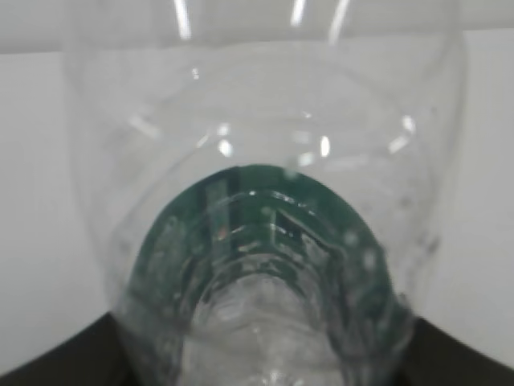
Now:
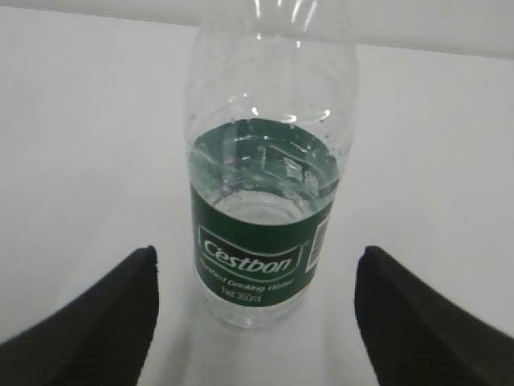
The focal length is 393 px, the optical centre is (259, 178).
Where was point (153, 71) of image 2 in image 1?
[135, 97]
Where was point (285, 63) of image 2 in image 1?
[269, 66]
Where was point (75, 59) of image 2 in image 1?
[56, 97]
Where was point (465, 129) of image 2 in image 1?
[466, 108]
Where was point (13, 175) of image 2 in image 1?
[0, 228]
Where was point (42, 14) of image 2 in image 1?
[21, 55]
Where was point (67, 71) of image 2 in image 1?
[49, 110]
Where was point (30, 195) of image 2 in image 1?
[19, 246]
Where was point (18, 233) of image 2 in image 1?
[9, 289]
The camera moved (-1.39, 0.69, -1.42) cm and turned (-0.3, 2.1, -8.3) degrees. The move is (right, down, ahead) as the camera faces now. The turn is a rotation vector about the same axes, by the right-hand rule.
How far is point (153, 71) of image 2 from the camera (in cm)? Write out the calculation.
Same point in image 1: (135, 97)
Lens distortion: small
With the camera's turn undone = (135, 97) rotated by (0.3, -2.1, 8.3) degrees = (132, 76)
Shift in x = 132 - 153 = -21 px
Pixels from centre = 132 - 259 = -127 px
Depth = (focal length * move right - pixels from centre * move ahead) / shift = (393 * (-1.39) - (-127) * (-1.42)) / (-21) = (-546.27 - 180.34) / (-21) = -726.61 / (-21) = 34.6 cm
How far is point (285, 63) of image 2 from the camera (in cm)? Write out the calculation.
Same point in image 1: (269, 66)
Lens distortion: small
With the camera's turn undone = (269, 66) rotated by (0.3, -2.1, 8.3) degrees = (271, 65)
Shift in x = 271 - 285 = -14 px
Pixels from centre = 271 - 259 = 12 px
Depth = (focal length * move right - pixels from centre * move ahead) / shift = (393 * (-1.39) - 12 * (-1.42)) / (-14) = (-546.27 - (-17.04)) / (-14) = -529.23 / (-14) = 37.8 cm
